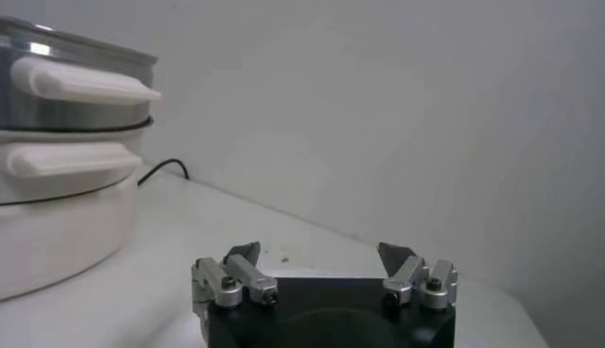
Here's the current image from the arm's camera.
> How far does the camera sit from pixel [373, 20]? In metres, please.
~0.485 m
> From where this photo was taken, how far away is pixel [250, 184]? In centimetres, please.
~60.5 cm
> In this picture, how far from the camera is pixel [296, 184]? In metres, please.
~0.574 m
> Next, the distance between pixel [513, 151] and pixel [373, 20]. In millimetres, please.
~292 mm
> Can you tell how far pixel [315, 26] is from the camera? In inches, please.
~20.4 in
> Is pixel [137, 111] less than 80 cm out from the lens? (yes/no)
Yes
